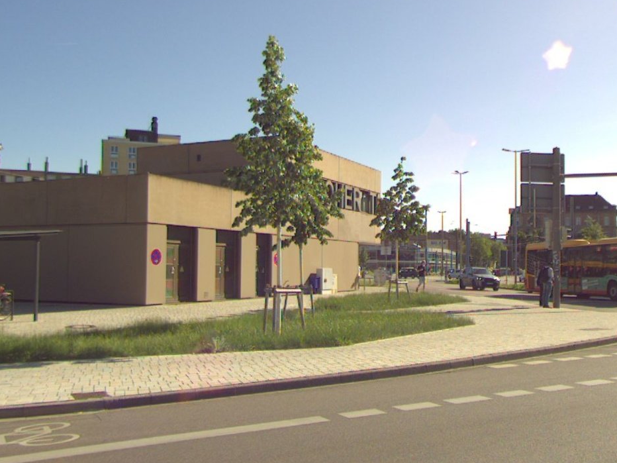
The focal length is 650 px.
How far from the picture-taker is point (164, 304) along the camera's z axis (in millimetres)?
22448

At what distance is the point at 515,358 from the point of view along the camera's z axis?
10.0 metres

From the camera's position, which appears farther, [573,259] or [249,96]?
[573,259]

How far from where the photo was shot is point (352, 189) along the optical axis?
3968 centimetres

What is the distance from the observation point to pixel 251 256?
29.7m

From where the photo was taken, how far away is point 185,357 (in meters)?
10.2

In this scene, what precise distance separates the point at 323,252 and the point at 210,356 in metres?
26.0

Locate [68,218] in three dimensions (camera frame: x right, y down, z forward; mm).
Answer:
(-9023, -434, 25376)

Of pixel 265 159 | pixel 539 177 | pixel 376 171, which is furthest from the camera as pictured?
pixel 376 171

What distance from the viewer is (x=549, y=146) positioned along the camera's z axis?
25.7m

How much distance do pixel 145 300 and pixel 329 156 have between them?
16074 mm

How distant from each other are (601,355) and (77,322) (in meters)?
12.2

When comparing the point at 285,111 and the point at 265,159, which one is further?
the point at 285,111

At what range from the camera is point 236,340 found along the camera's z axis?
12.1 meters

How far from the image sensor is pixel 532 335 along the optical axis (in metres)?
12.3

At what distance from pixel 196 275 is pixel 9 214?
7871 mm

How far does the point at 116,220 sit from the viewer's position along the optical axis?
24.2 meters

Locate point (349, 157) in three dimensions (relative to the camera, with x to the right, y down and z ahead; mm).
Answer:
(2477, -4243, 39164)

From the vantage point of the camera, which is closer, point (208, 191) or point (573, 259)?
point (208, 191)

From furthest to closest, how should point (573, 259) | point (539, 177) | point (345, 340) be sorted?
1. point (573, 259)
2. point (539, 177)
3. point (345, 340)

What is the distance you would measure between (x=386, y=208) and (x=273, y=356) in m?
16.4

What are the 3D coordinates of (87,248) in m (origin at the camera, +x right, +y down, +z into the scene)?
(-8.15, 0.63, 24.81)

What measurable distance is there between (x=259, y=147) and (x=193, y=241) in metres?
12.8
